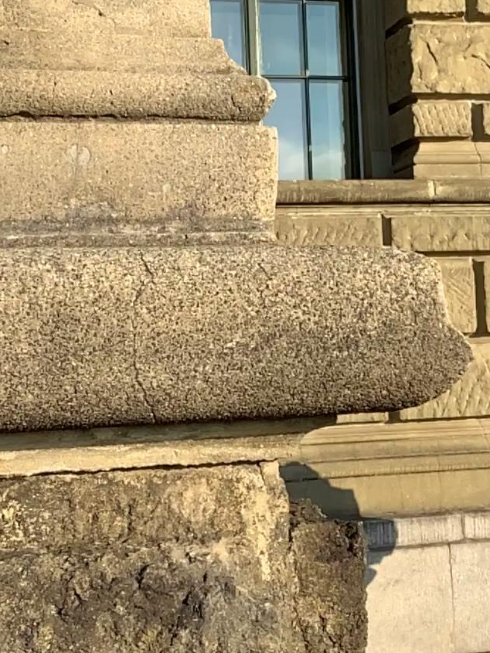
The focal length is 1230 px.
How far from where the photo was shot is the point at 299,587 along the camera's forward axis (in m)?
1.17

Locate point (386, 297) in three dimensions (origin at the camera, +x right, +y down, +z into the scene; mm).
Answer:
(116, -24, 1010)

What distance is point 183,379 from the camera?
1.00 m

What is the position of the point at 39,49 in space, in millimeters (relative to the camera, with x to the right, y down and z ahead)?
(-191, -258, 1140)

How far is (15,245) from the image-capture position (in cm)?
105

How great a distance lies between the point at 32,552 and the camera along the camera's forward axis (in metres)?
1.05

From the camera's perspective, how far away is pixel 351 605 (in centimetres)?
119

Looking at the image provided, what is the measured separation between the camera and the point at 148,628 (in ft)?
3.37

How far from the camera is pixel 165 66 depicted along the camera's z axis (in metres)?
1.15

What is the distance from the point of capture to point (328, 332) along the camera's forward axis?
39.4 inches

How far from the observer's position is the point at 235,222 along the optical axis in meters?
1.13
